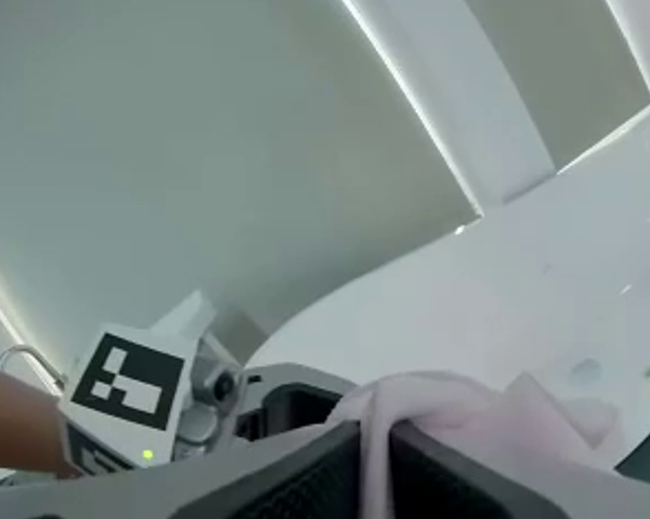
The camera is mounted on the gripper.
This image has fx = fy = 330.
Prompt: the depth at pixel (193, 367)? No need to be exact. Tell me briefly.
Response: 8 inches.

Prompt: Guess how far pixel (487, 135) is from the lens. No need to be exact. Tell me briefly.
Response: 31 inches.

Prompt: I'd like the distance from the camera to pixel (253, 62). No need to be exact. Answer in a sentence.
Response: Pixel (253, 62) sits about 35 inches away.

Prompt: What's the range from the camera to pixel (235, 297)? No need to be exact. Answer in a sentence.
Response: I'd estimate 40 inches.

